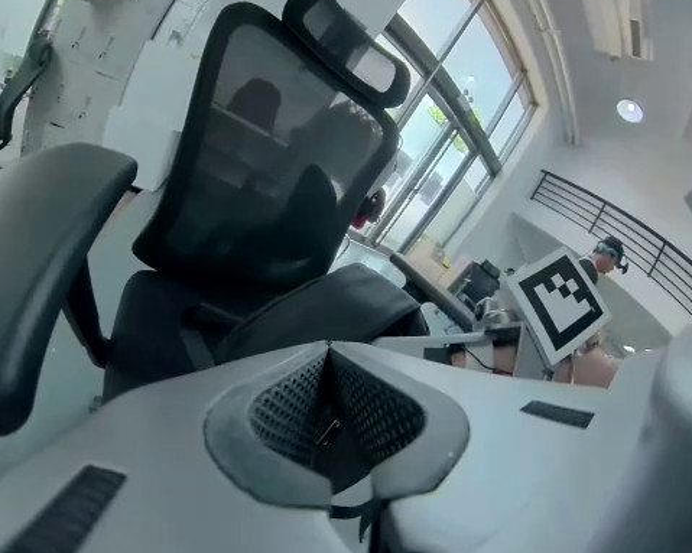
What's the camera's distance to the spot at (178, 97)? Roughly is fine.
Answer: It's about 88 cm away.
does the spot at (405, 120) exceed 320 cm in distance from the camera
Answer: No
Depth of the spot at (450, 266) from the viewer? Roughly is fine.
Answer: Close to 331 cm.
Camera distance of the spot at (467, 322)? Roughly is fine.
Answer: 40 cm.
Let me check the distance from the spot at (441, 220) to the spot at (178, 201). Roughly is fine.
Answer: I get 414 cm.
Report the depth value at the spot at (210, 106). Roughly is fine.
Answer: 27 cm, roughly.
